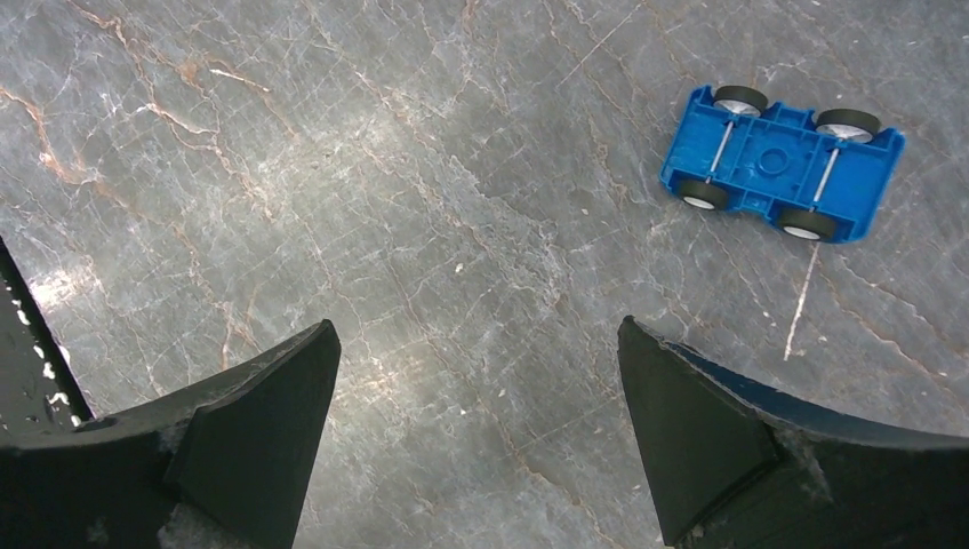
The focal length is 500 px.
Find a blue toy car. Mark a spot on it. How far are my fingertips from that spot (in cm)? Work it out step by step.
Where the fingertips would meet: pixel (476, 332), depth ~ 15.0 cm
Blue toy car: pixel (782, 165), depth ~ 23.8 cm
Forward = object depth - fingertip depth = 23.8 - 15.0 = 8.8 cm
Right of the fingertips ~ 14.7 cm
Down from the fingertips ~ -7.1 cm
Distance = sqrt(forward**2 + right**2 + down**2) = sqrt(8.8**2 + 14.7**2 + (-7.1)**2) = 18.5 cm
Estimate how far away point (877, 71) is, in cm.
26.0
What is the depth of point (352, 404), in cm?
27.5
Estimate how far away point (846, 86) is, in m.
0.261
